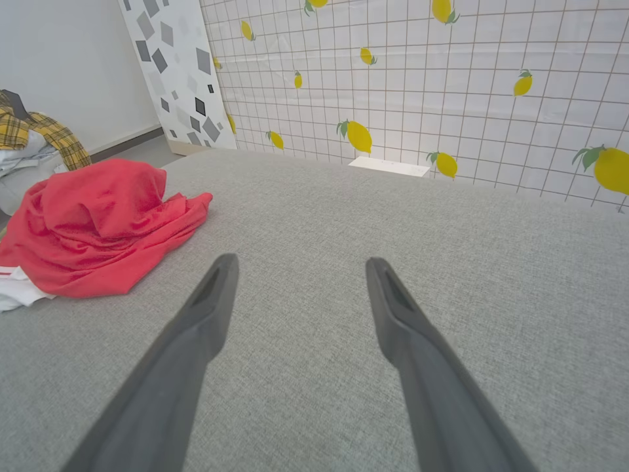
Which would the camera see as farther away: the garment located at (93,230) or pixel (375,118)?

pixel (375,118)

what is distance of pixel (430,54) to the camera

approx. 75.5 cm

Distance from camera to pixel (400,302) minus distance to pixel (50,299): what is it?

approx. -18.2 cm

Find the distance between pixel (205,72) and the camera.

approx. 118.8 cm

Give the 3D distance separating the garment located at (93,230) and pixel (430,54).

approx. 78.5 cm

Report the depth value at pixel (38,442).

approx. 18.0 cm

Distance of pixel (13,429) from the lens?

approx. 18.9 cm

